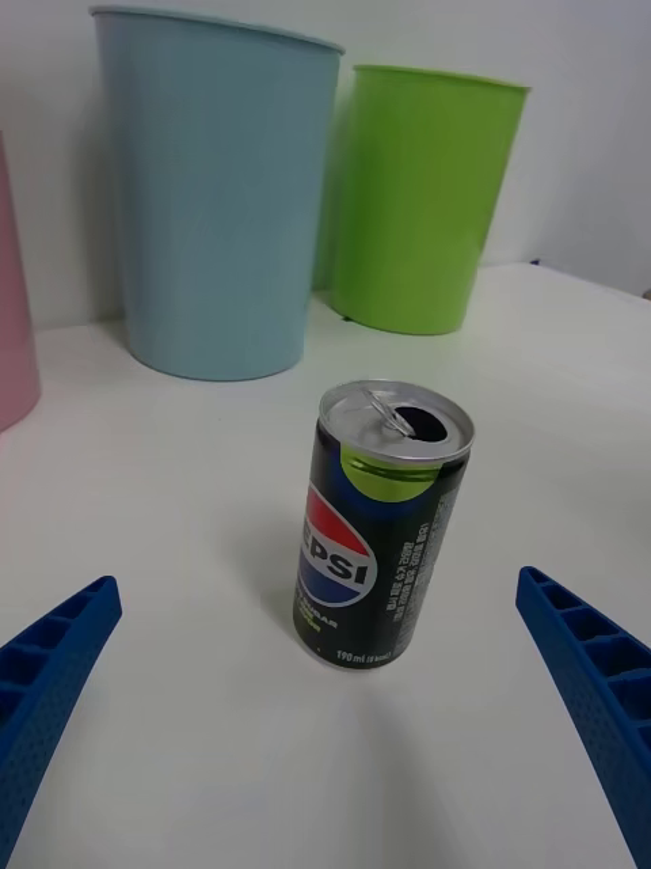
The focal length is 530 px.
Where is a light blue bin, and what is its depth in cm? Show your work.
Position in the image: (220, 160)
Endpoints: (171, 372), (217, 19)
Size in the image = sqrt((217 - 171)^2 + (372 - 19)^2) = 356 px
True size: about 22.2 cm
Distance from the camera = focal length * true size / size in the image = 530 * 22.2 / 356 = 33.1 cm
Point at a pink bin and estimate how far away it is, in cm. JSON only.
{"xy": [19, 375], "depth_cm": 32.6}
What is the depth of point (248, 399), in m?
0.393
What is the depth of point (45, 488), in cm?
28.6
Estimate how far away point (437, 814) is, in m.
0.170
